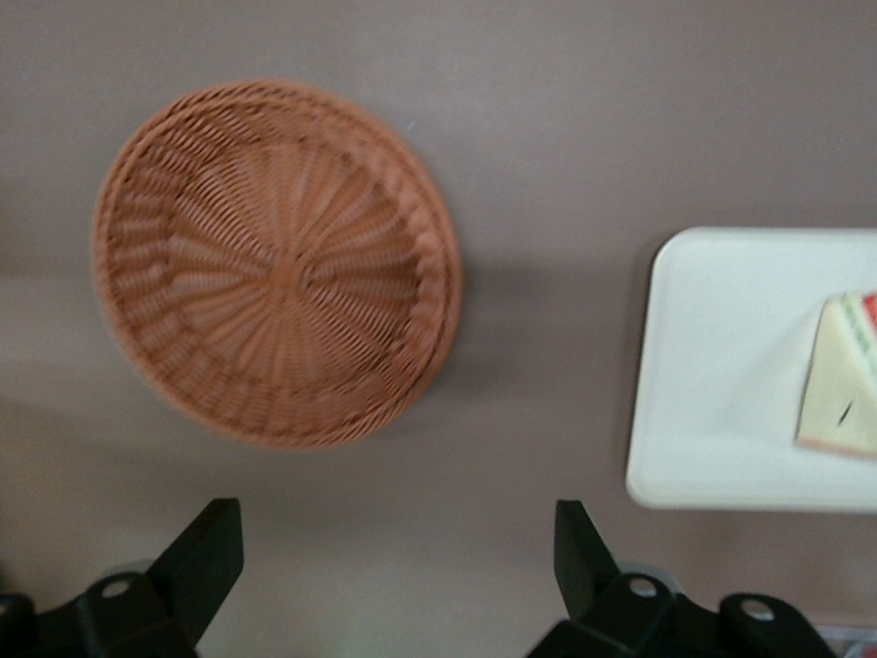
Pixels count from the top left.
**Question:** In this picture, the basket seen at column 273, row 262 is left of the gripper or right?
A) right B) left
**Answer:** B)

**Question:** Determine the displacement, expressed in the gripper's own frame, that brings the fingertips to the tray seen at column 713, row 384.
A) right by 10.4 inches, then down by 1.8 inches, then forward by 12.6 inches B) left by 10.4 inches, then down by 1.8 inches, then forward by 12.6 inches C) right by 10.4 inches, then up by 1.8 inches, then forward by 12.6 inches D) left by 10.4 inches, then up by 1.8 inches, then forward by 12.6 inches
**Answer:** A)

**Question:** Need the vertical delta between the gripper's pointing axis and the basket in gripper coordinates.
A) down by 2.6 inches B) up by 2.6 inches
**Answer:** B)

